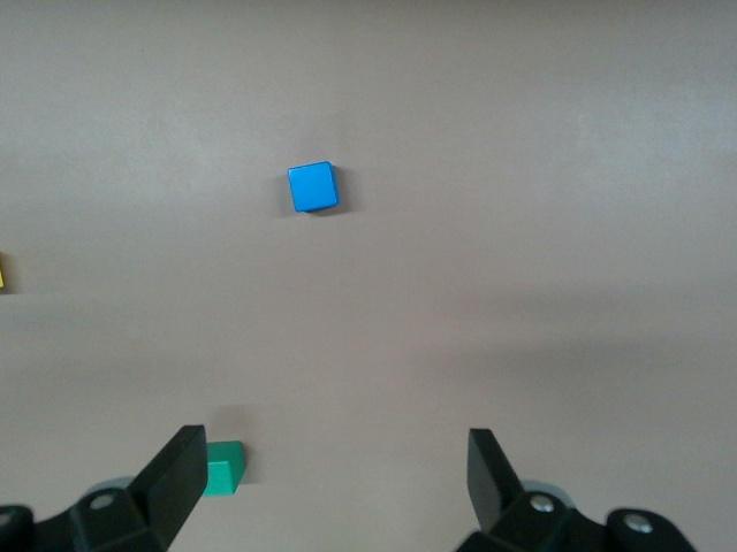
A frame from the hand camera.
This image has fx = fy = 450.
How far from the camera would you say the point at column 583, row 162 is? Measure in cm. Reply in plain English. The point at column 583, row 162 appears at a camera distance of 54.0 cm.
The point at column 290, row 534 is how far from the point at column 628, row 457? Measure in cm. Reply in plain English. Measured in 3D, the distance from the point at column 628, row 457 to the point at column 290, row 534 is 48.4 cm.
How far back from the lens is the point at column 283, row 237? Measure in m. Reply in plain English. Seen from the camera, the point at column 283, row 237 lies at a depth of 0.559 m.
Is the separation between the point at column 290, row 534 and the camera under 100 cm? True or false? true
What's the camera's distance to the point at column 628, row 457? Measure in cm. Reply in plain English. The estimated depth of the point at column 628, row 457 from the camera is 60.6 cm.
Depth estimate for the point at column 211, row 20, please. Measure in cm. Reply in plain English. The camera sees the point at column 211, row 20 at a depth of 51.7 cm.
